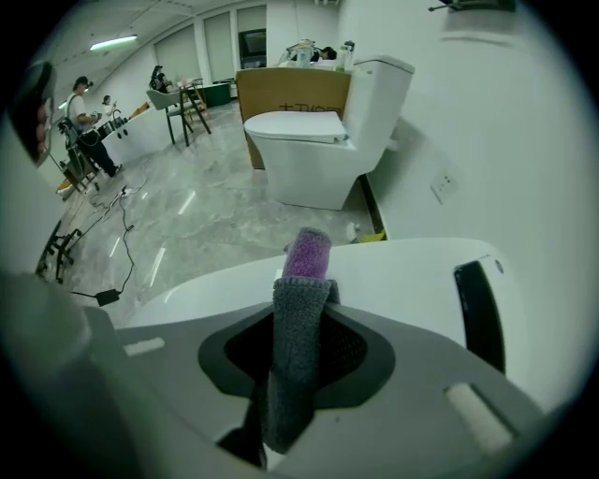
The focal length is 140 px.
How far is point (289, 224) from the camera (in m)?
0.761
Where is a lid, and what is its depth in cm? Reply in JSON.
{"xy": [292, 125], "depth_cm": 49.5}
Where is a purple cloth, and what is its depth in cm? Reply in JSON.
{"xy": [309, 254], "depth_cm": 9.5}
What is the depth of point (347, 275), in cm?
13.0
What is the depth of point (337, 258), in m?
0.140
